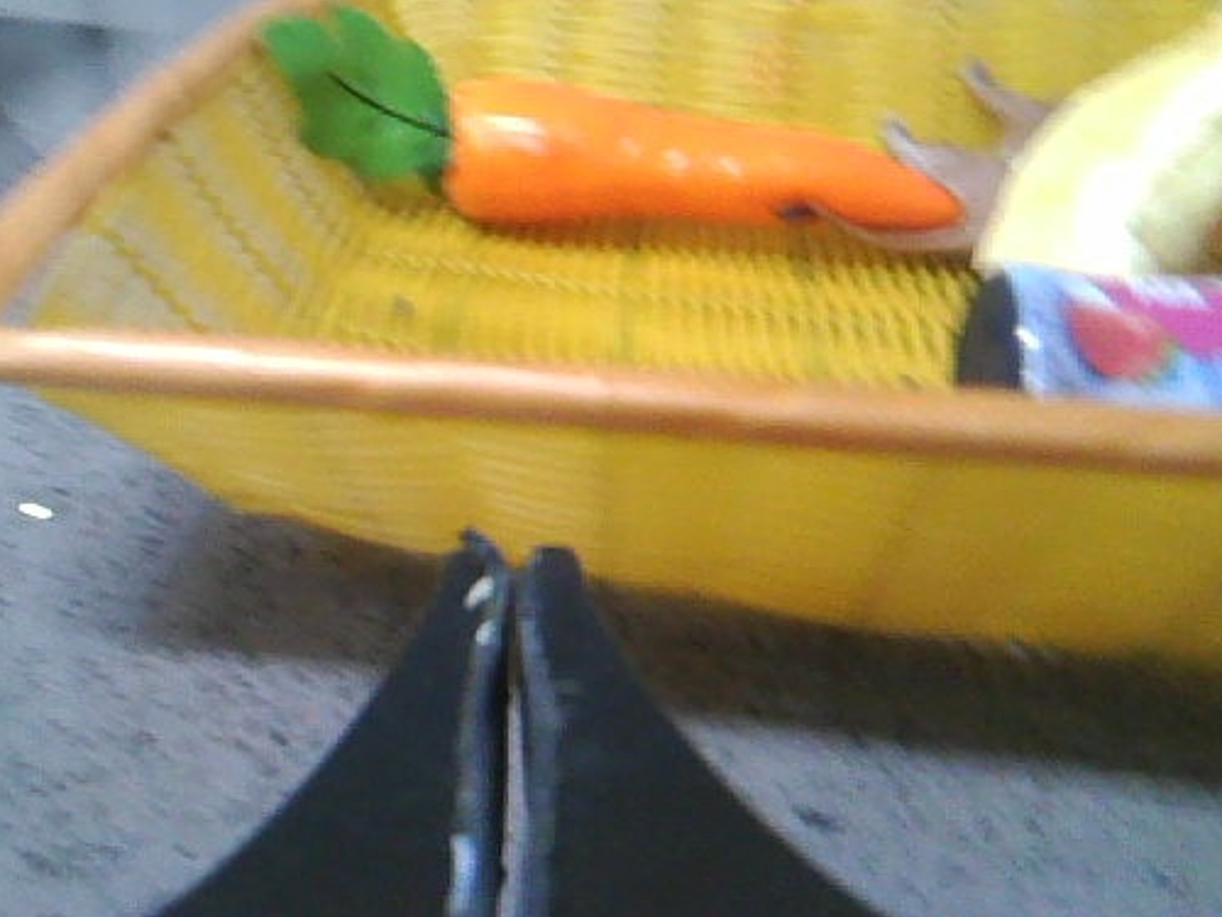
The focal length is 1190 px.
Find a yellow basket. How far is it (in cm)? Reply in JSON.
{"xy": [722, 412], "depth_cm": 15.5}
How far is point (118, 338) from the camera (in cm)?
18.0
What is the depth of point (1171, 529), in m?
0.160
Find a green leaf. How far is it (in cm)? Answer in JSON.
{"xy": [362, 81], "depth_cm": 34.1}
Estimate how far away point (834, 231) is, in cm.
33.2
